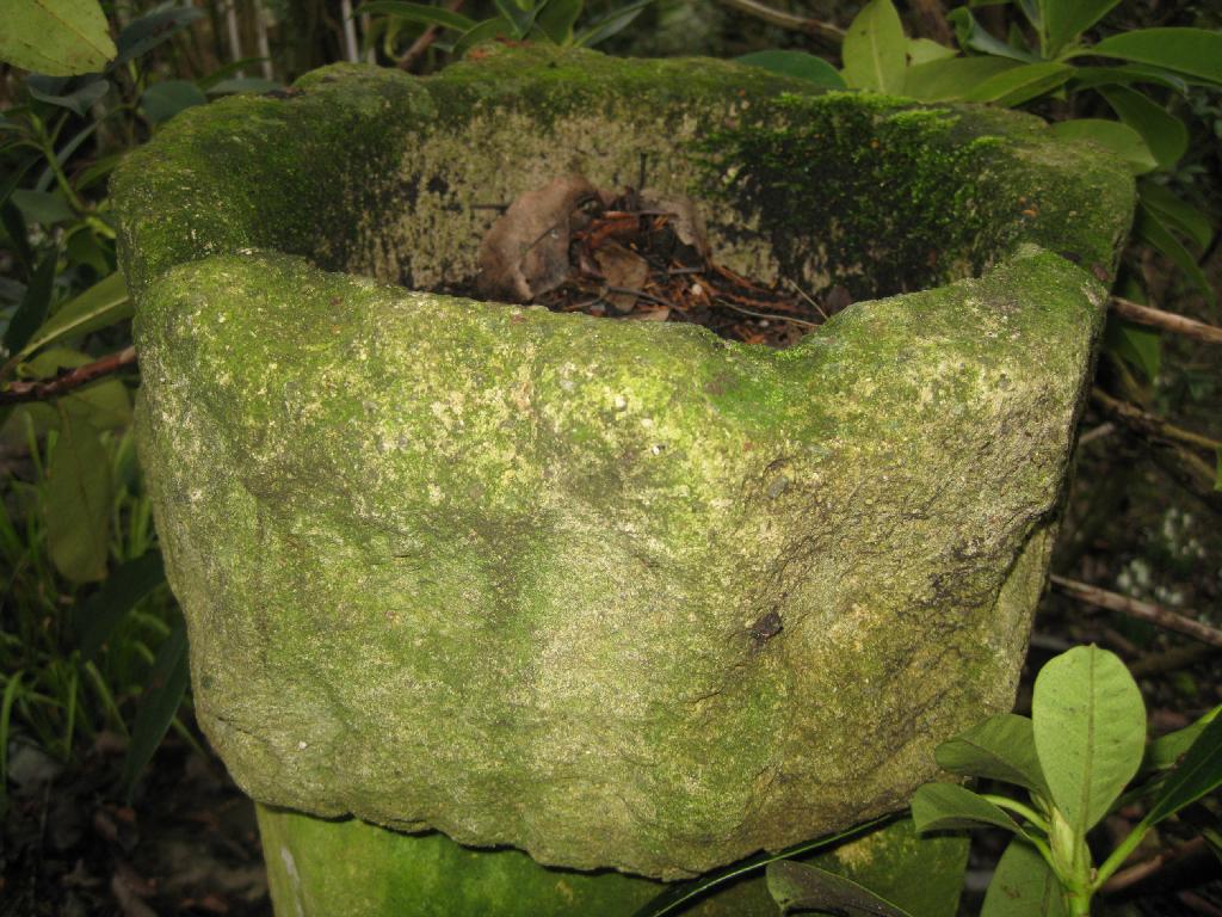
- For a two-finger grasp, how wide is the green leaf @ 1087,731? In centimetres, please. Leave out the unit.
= 3.9
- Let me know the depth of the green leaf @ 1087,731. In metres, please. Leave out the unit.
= 0.595
